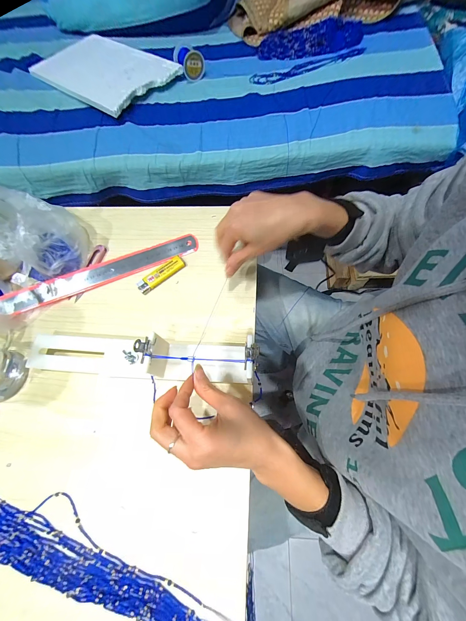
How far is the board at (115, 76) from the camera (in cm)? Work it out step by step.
Edges: (29, 69), (182, 74)
True size ~ 38.7 cm
Size in pixels = sqrt((182 - 29)**2 + (74 - 69)**2) = 153 px
Focal length ~ 250 px
Depth = focal length * true size / size in pixels = 250 * 38.7 / 153 = 63.2 cm
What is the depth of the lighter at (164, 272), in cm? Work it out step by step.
Edges: (138, 290), (183, 259)
True size ~ 8.5 cm
Size in pixels = sqrt((183 - 138)**2 + (290 - 259)**2) = 55 px
Depth = focal length * true size / size in pixels = 250 * 8.5 / 55 = 38.6 cm
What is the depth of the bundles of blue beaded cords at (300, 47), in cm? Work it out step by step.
Edges: (250, 77), (361, 41)
True size ~ 29.1 cm
Size in pixels = sqrt((361 - 250)**2 + (77 - 41)**2) = 117 px
Depth = focal length * true size / size in pixels = 250 * 29.1 / 117 = 62.2 cm
